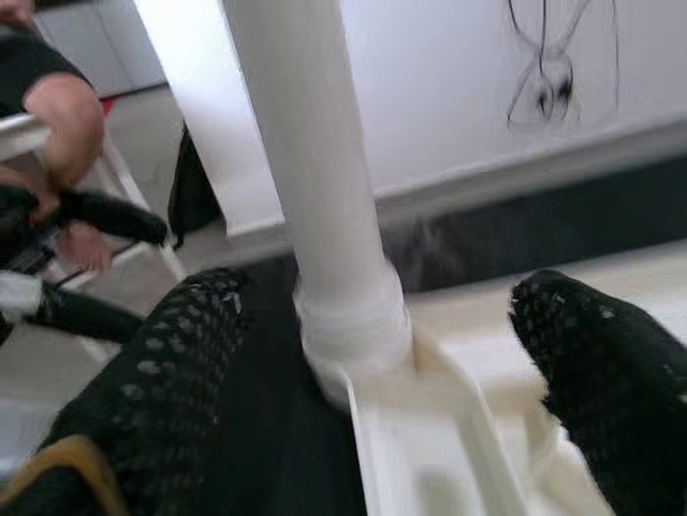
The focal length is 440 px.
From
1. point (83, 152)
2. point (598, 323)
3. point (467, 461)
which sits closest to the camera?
point (598, 323)

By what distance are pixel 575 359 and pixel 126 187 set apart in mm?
1264

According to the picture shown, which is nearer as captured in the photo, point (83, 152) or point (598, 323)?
point (598, 323)

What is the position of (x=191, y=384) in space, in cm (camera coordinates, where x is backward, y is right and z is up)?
(-7.0, -2.5, -2.1)

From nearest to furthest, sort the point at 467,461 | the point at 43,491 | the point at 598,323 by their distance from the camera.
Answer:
the point at 43,491 < the point at 598,323 < the point at 467,461

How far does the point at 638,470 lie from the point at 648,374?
0.014 meters

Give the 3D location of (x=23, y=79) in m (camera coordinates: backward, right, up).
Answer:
(-0.957, -0.719, 0.387)

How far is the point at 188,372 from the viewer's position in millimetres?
70

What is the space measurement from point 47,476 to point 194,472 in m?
0.020

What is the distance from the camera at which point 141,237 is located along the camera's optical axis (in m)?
0.304

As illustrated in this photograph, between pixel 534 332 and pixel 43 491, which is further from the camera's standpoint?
pixel 534 332

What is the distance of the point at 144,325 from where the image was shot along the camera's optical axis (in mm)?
74

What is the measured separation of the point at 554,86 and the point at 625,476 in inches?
62.20

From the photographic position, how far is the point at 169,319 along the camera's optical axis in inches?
2.92

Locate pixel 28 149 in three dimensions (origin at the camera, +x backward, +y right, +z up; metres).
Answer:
(-1.008, -0.746, 0.242)

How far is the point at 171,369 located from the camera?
6.7cm

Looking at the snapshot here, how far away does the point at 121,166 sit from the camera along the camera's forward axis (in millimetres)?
1135

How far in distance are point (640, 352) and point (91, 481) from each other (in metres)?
0.080

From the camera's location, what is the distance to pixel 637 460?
2.46 inches

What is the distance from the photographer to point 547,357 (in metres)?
0.085

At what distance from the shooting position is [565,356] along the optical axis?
79mm

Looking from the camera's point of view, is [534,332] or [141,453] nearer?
[141,453]

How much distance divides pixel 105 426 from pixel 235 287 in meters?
0.029
